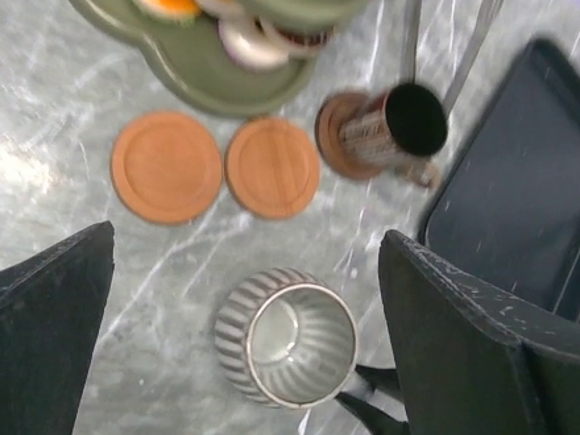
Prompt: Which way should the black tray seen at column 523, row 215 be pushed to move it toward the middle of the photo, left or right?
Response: left

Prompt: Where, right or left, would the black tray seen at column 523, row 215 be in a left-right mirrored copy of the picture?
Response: left

